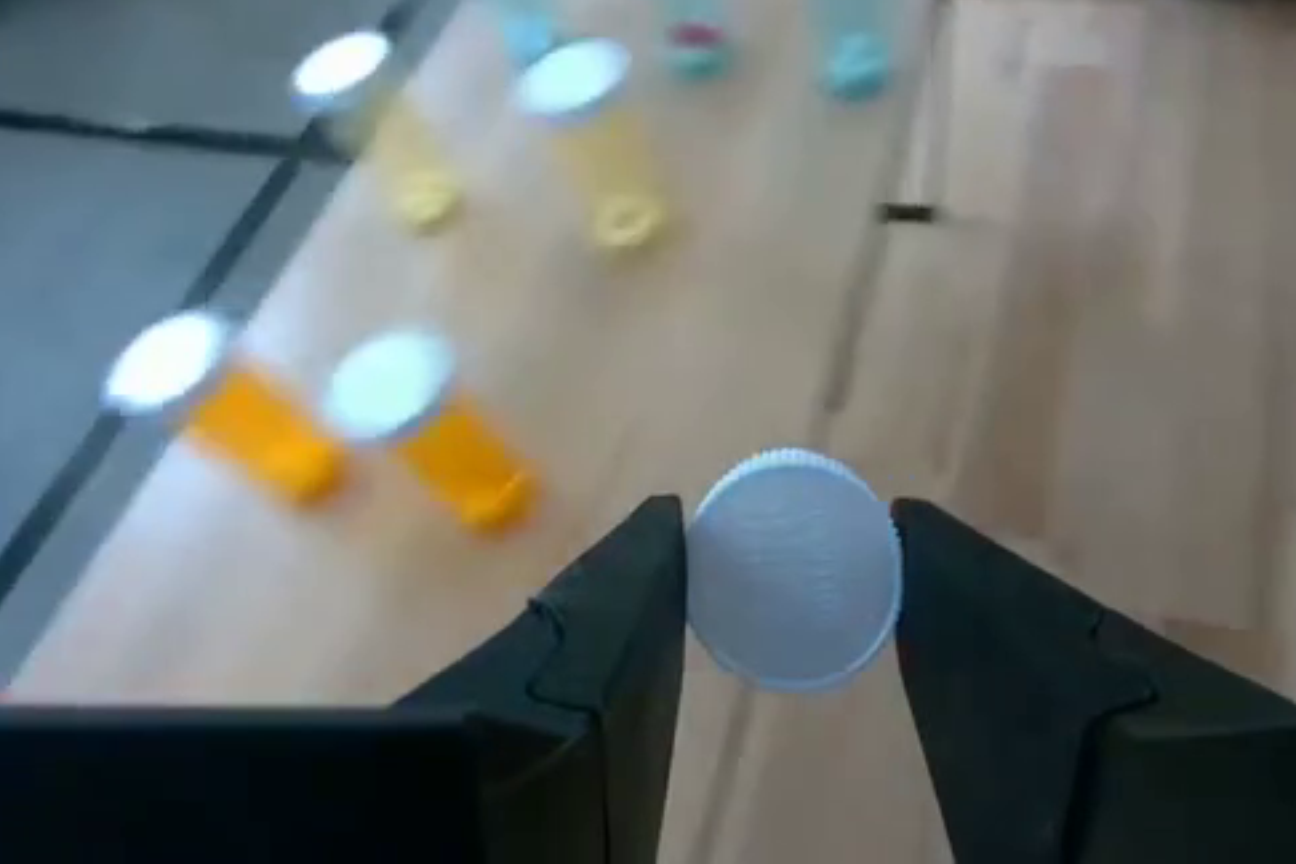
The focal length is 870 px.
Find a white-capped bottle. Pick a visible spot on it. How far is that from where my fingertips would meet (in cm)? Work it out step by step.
Where the fingertips would meet: at (803, 542), depth ≈ 11.0 cm
White-capped bottle: at (790, 574), depth ≈ 9.6 cm
Ahead = object depth − fingertip depth = 9.6 − 11.0 = -1.4 cm
Right of the fingertips ≈ -0.3 cm
Down from the fingertips ≈ 0.1 cm
Distance = √(ahead² + right² + down²) = √((-1.4)² + (-0.3)² + 0.1²) = 1.4 cm
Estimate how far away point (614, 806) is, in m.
0.060
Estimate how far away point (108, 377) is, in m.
1.678
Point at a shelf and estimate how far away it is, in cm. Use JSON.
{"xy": [745, 305], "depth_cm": 25.1}
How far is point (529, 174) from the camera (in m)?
0.296
